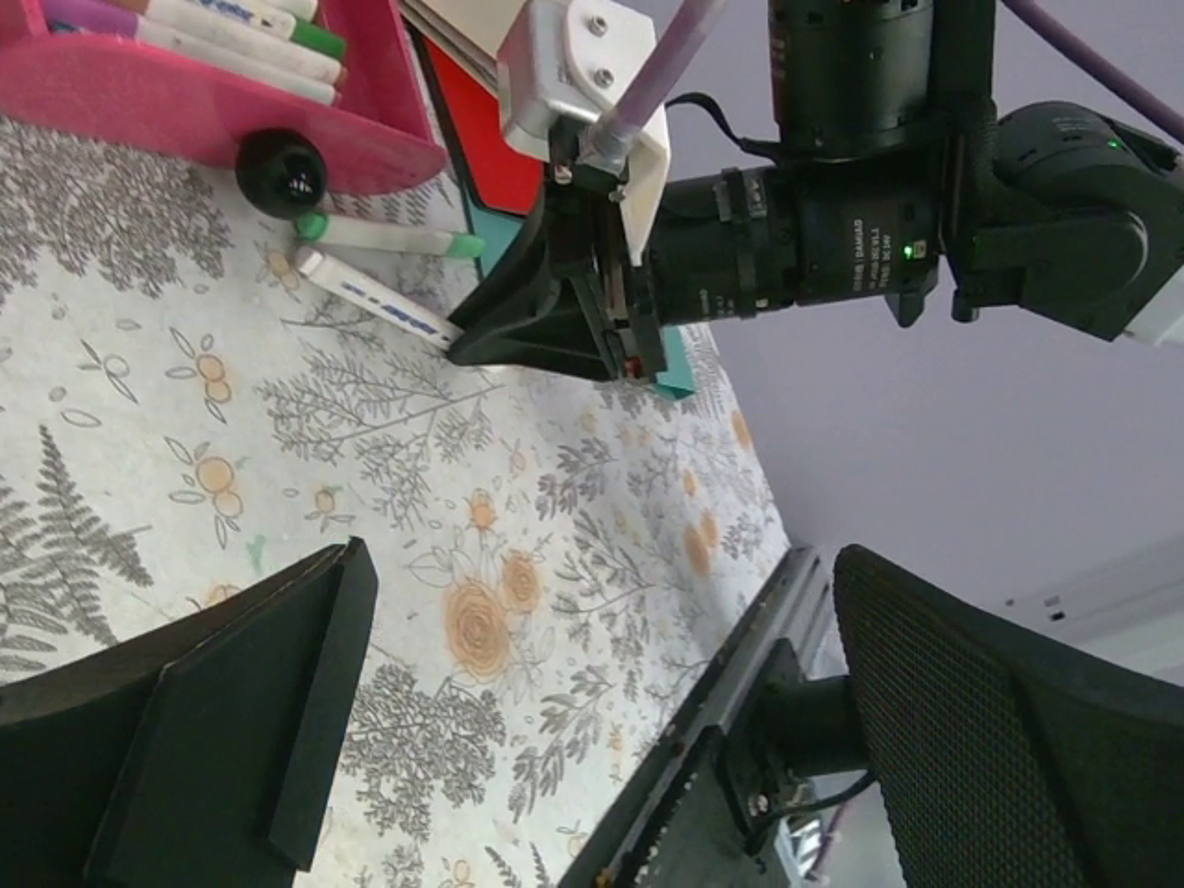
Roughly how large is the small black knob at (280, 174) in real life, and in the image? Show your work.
Physical span ≈ 2.9 cm
Edge pixels: (237, 174), (326, 174)
Apparent span = 326 - 237 = 89 px
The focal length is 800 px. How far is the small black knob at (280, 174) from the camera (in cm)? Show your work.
Distance = focal length · physical span / apparent span = 800 · 2.9 / 89 = 26.1 cm
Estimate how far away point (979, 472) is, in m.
0.78
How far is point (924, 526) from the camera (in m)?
0.81
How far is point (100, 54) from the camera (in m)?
0.21
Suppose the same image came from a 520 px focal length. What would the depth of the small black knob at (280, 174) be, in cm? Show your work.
Distance = focal length · physical span / apparent span = 520 · 2.9 / 89 = 16.9 cm
